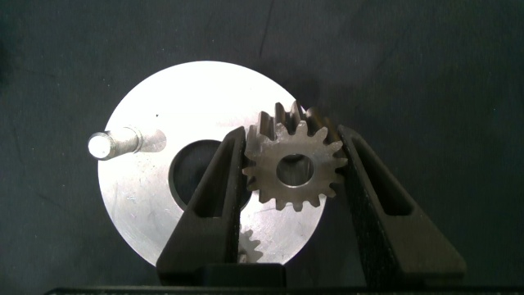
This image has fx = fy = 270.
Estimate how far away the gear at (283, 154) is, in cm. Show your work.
Real size ≈ 3.9 cm
Endpoints: (245, 149), (346, 164)
Size in the image = √((346 − 245)² + (164 − 149)²) = 102 px
Distance from the camera = focal length × real size ÷ size in the image = 270 × 3.9 ÷ 102 = 10.3 cm
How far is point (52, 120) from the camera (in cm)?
16.4
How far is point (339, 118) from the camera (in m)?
0.154
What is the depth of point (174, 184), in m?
0.167
